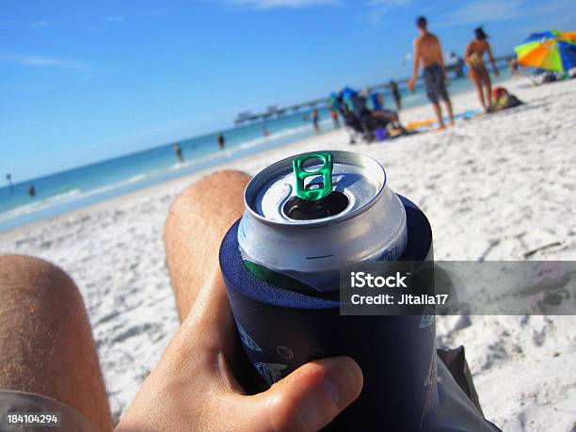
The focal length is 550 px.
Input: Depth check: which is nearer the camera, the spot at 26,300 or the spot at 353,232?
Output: The spot at 353,232, I think.
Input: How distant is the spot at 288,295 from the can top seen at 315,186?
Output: roughly 45 millimetres
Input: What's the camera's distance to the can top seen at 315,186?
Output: 216 millimetres from the camera.
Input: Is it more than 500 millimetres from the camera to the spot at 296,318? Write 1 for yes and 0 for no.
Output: 0
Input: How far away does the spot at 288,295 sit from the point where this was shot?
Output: Around 200 millimetres.
